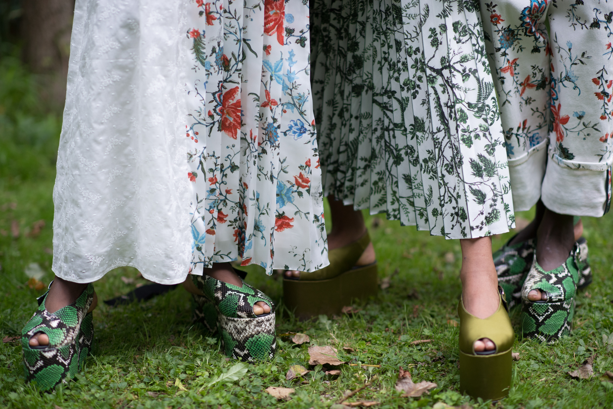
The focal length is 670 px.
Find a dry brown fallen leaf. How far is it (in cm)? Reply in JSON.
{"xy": [411, 385], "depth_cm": 118.3}
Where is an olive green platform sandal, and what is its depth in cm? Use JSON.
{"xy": [486, 363], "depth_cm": 112.4}
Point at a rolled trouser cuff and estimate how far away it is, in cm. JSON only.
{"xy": [528, 176], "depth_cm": 144.8}
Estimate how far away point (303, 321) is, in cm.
150.9
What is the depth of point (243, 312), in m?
1.27
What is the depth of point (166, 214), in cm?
116.9
